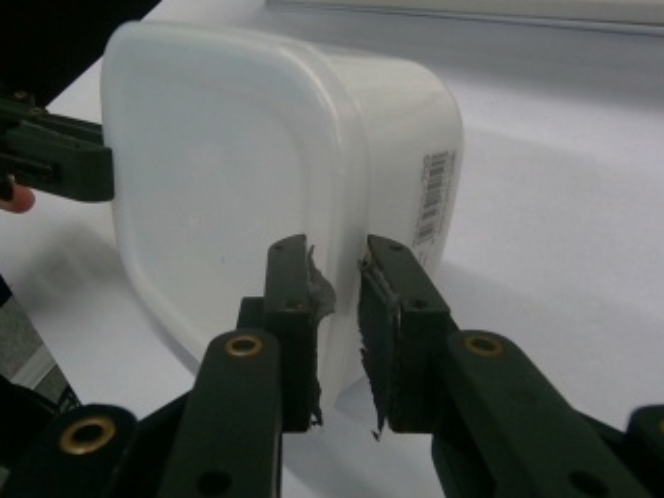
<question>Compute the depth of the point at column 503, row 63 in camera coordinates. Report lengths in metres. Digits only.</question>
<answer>0.245</answer>
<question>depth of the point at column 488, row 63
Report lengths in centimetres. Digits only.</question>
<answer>24.9</answer>
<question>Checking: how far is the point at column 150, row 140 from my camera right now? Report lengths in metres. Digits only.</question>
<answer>0.169</answer>
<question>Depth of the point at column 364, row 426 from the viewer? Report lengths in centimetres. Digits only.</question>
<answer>16.8</answer>
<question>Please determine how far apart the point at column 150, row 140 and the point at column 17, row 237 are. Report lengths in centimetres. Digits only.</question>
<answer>22.7</answer>
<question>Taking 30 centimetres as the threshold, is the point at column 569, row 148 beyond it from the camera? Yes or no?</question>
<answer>no</answer>
